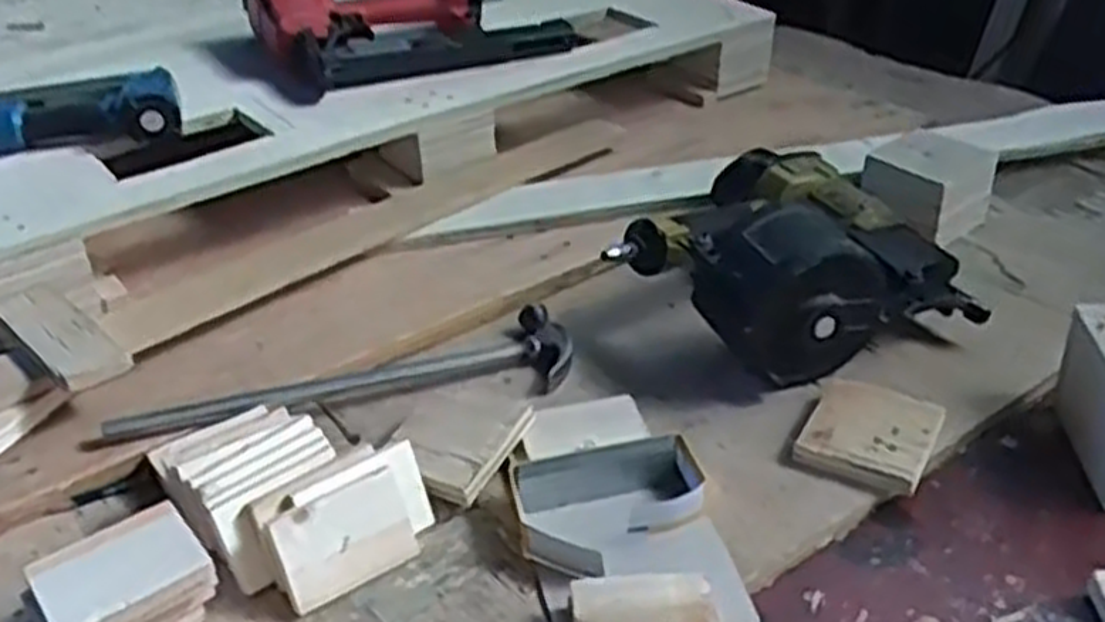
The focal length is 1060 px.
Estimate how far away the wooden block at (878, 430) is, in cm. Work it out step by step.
Opposite edges: (809, 415), (930, 457)
Real size across the line of sight ≈ 9.4 cm
Size in pixels = √((930 − 809)² + (457 − 415)²) = 128 px
Distance from the camera = focal length × real size / size in pixels = 1060 × 9.4 / 128 = 77.8 cm
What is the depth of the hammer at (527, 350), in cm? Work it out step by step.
Opposite edges: (106, 421), (570, 364)
Real size across the line of sight ≈ 36.3 cm
Size in pixels = √((570 − 106)² + (421 − 364)²) = 467 px
Distance from the camera = focal length × real size / size in pixels = 1060 × 36.3 / 467 = 82.4 cm
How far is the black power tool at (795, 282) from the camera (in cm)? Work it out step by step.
Opposite edges: (601, 253), (989, 316)
Real size across the line of sight ≈ 33.2 cm
Size in pixels = √((989 − 601)² + (316 − 253)²) = 393 px
Distance from the camera = focal length × real size / size in pixels = 1060 × 33.2 / 393 = 89.5 cm
